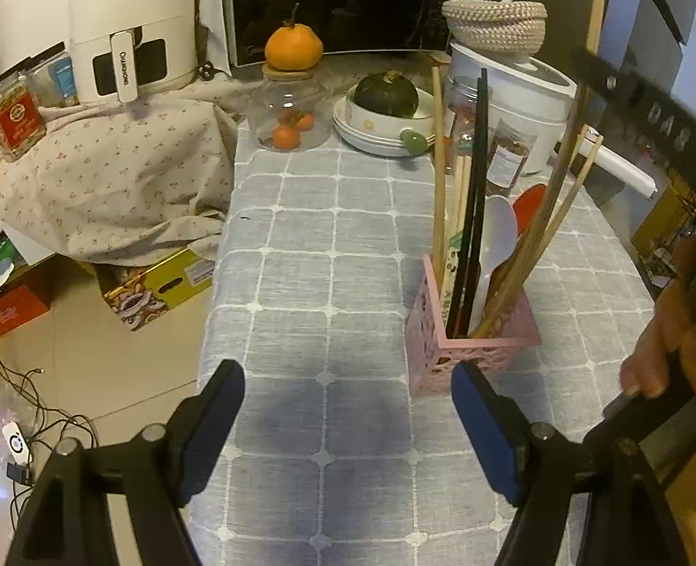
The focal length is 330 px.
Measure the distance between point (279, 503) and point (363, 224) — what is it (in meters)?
0.305

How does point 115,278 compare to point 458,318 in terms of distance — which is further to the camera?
point 115,278

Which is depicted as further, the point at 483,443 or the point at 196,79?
the point at 196,79

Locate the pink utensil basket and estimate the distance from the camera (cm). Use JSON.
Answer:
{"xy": [447, 355], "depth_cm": 20.6}

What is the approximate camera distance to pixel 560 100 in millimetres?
353

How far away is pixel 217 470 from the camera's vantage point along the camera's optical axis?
0.215m

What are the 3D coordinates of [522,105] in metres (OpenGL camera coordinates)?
(0.248, 0.251, -0.372)

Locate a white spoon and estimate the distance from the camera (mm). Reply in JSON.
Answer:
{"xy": [496, 243], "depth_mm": 220}

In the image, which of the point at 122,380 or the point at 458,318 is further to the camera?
the point at 122,380

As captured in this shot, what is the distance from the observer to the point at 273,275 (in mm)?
332

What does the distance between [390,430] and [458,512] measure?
9.2 cm

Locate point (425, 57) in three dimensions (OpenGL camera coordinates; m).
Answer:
(0.170, 0.495, -0.588)

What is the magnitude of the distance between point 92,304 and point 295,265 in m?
0.642

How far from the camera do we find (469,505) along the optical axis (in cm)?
20.7

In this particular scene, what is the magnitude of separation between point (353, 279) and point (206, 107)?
38.3cm

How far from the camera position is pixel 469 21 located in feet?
1.142

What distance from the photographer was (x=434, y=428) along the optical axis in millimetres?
250

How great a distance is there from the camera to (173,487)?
58 millimetres

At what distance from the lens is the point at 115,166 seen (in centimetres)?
41.3
